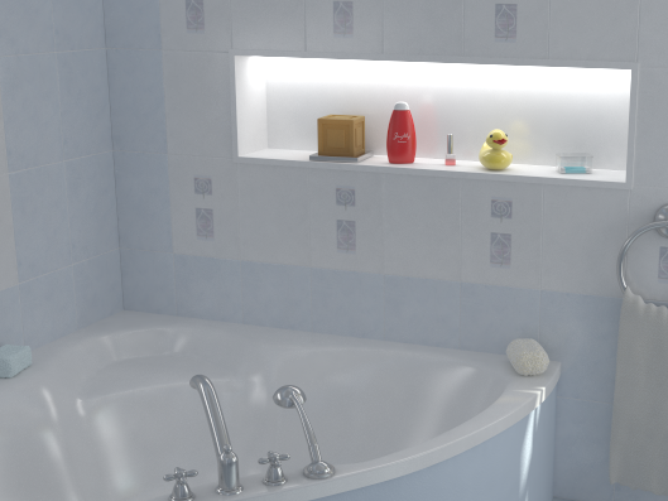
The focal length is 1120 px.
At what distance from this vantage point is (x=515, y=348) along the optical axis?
3237mm

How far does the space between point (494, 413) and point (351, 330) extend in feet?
2.57

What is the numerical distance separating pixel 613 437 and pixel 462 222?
0.78 meters

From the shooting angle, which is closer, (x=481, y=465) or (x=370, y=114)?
(x=481, y=465)

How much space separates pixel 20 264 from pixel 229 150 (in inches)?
28.4

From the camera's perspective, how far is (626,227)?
315 centimetres

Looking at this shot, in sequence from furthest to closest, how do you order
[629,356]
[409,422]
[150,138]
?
[150,138] → [409,422] → [629,356]

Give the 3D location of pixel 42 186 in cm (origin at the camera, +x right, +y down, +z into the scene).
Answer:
(-88, -19, 353)

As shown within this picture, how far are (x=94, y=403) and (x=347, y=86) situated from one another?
126cm

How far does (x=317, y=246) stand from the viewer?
3.59 metres

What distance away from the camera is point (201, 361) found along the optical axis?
12.1ft

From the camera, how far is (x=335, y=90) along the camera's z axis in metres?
3.65

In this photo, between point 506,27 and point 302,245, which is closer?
point 506,27

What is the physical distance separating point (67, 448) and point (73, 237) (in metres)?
0.74

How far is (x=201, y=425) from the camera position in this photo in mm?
3483

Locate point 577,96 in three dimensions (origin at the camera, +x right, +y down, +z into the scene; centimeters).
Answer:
(73, -46, 332)

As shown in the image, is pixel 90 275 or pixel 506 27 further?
pixel 90 275

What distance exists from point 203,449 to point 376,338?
0.63 meters

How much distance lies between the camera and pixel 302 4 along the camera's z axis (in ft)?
11.3

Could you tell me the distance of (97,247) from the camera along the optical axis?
150 inches

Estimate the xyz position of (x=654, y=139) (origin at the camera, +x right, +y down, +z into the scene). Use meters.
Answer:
(0.89, -0.31, 3.07)

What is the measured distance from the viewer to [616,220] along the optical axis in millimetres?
3160

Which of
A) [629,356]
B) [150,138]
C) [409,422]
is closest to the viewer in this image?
[629,356]
